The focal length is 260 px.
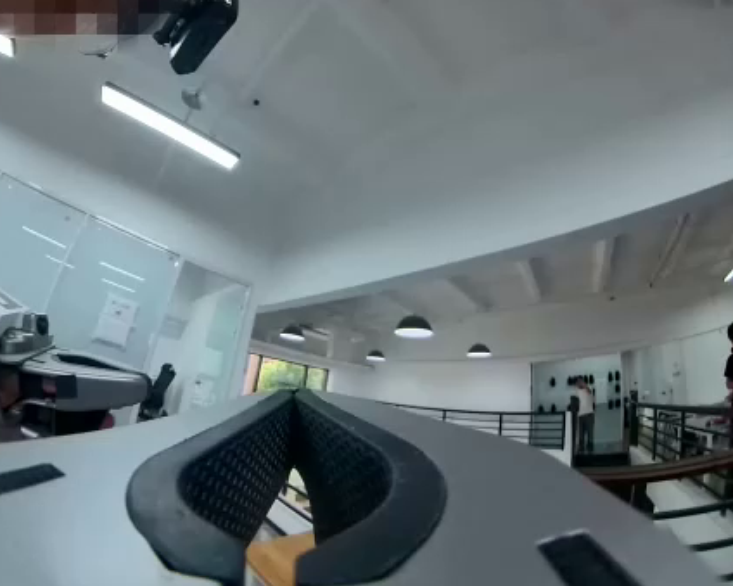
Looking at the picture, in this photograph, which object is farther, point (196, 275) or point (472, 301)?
point (472, 301)

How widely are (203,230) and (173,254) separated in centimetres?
53.5

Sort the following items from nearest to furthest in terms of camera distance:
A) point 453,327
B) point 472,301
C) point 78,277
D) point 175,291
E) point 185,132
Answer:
point 185,132 < point 78,277 < point 175,291 < point 472,301 < point 453,327

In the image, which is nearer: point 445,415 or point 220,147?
point 220,147

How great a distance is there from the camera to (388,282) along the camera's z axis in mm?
2272

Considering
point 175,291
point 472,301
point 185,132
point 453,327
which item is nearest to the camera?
point 185,132

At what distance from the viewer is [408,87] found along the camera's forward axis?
2.12m

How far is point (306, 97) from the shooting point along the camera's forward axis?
2.19 m

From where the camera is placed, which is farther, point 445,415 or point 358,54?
point 445,415

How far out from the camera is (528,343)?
6733 mm

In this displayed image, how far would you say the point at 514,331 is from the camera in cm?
697.5

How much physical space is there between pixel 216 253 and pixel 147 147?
1669 mm

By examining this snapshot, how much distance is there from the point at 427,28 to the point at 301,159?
204.7 centimetres

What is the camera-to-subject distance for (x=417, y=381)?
8273mm

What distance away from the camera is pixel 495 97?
194.3 cm

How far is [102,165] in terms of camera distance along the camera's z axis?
1886 millimetres

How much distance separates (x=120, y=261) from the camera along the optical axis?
6.696 ft

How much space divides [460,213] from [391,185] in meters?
0.87

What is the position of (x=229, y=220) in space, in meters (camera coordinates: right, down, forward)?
(-1.867, -0.984, 3.174)

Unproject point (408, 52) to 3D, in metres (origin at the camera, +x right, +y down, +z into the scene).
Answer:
(0.487, -2.053, 1.788)

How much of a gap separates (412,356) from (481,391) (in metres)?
2.23

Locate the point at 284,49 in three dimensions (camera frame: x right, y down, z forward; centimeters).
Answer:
(-62.5, -217.9, 168.3)

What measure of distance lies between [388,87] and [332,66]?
571 mm
